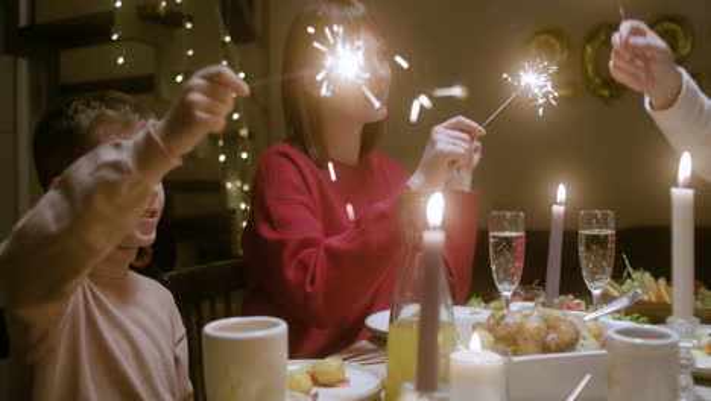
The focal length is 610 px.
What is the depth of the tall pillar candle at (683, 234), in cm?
70.8
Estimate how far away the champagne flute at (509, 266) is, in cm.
133.0
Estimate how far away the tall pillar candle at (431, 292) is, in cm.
49.8
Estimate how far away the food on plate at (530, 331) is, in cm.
92.7
